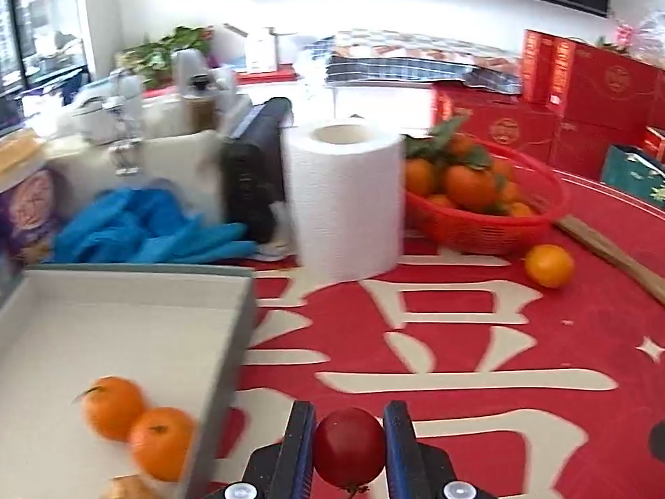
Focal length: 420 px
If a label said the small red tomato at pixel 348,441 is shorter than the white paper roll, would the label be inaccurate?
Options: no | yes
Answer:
no
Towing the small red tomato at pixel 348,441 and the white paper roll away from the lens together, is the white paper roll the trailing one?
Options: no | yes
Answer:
no
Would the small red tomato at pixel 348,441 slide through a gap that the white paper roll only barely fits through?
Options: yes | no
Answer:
yes
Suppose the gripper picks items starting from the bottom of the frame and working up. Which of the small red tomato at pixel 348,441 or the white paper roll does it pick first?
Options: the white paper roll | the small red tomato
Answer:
the small red tomato
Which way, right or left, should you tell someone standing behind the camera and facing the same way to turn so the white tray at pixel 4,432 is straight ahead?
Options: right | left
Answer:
left
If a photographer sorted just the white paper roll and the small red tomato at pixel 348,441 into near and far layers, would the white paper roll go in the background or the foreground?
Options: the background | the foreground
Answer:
the background
